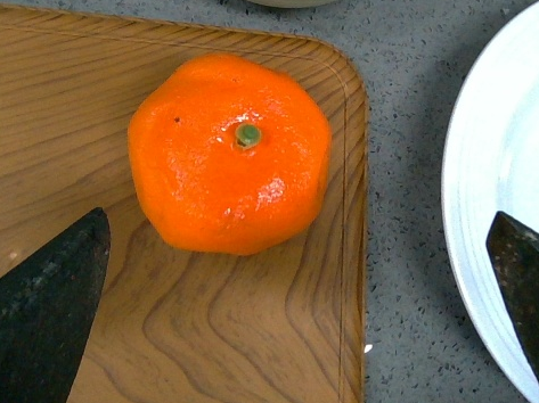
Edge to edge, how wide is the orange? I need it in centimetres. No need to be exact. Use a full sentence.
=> The breadth of the orange is about 7 centimeters.
